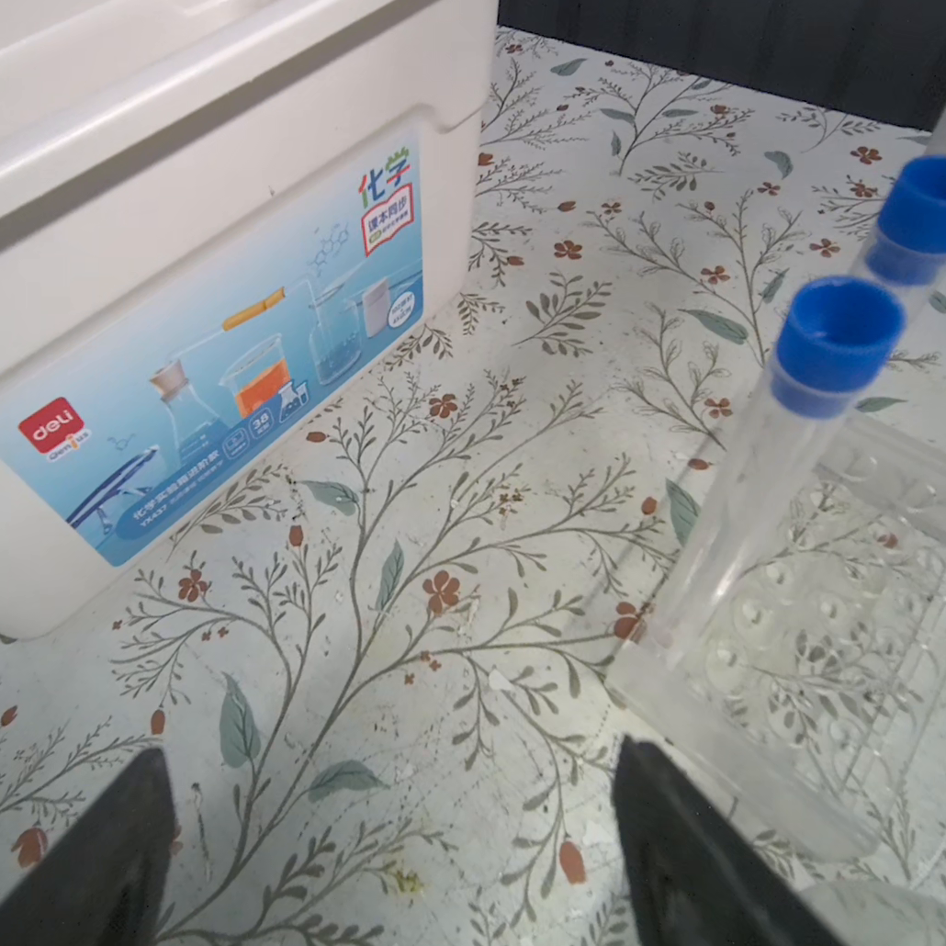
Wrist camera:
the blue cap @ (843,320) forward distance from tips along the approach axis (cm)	3.4
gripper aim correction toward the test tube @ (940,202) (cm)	right by 9.8; up by 7.2
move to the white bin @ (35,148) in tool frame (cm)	left by 7.9; up by 7.8; forward by 8.9
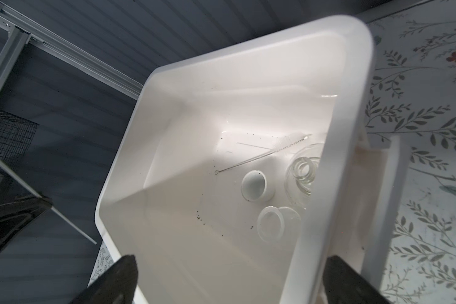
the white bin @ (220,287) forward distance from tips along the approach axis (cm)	7.5
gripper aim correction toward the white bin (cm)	left by 0.9; down by 13.7
